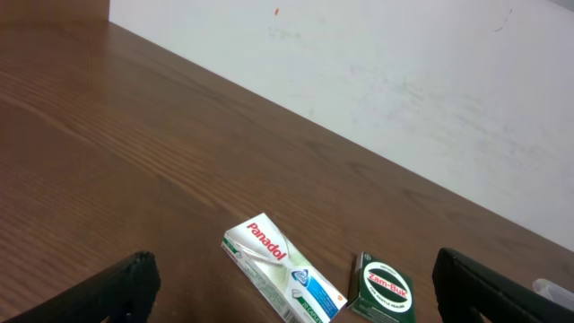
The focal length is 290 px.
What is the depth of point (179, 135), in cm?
41.1
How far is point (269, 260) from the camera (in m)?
0.26
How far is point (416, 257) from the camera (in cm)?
39.6
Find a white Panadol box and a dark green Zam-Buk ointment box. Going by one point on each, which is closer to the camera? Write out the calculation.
White Panadol box: pixel (303, 297), depth: about 24.6 cm
Dark green Zam-Buk ointment box: pixel (381, 301), depth: about 28.1 cm
Depths: 24.6 < 28.1
Answer: white Panadol box
